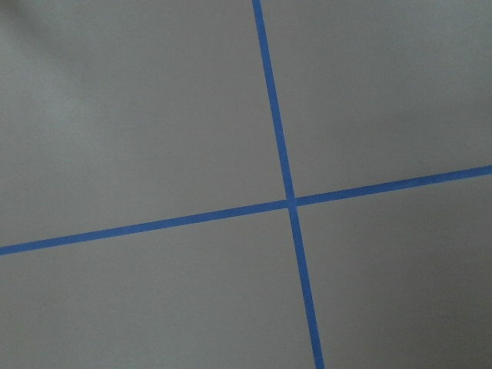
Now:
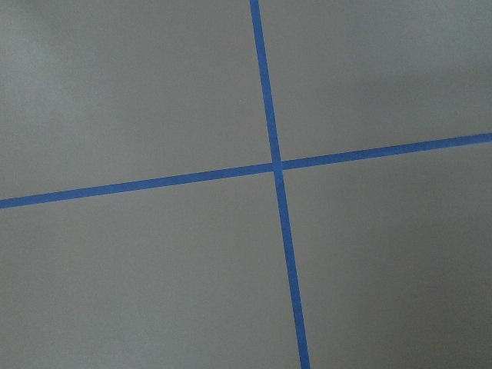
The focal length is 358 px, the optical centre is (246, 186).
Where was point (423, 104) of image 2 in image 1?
[431, 139]
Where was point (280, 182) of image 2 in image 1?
[294, 218]
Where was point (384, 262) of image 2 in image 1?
[400, 294]
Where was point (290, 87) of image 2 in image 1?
[301, 127]
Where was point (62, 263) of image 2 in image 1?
[93, 298]
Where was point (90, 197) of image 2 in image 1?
[118, 236]
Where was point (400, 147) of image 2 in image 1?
[410, 181]
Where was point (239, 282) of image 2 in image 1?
[258, 316]
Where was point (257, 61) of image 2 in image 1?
[268, 104]
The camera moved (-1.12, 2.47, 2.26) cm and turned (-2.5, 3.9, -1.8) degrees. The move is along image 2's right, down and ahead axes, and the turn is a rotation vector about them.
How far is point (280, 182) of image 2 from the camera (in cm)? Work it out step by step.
In image 1: (294, 218)
Lens distortion: small
Without the rotation = (294, 218) rotated by (2.5, -3.9, 1.8) degrees = (269, 203)
Shift in y = 203 − 182 = 21 px
Pixels from centre = 203 − 186 = 17 px
Depth = (focal length × move down − pixels from centre × move ahead) / shift = (358 × 2.47 − 17 × 2.26) / 21 = (884.26 − 38.42) / 21 = 845.84 / 21 = 40.3 cm
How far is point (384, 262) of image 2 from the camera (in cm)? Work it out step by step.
In image 1: (400, 294)
Lens distortion: small
Without the rotation = (400, 294) rotated by (2.5, -3.9, 1.8) degrees = (367, 279)
Shift in x = 367 − 384 = -17 px
Pixels from centre = 367 − 246 = 121 px
Depth = (focal length × move right − pixels from centre × move ahead) / shift = (358 × (-1.12) − 121 × 2.26) / (-17) = (-400.96 − 273.46) / (-17) = -674.42 / (-17) = 39.7 cm
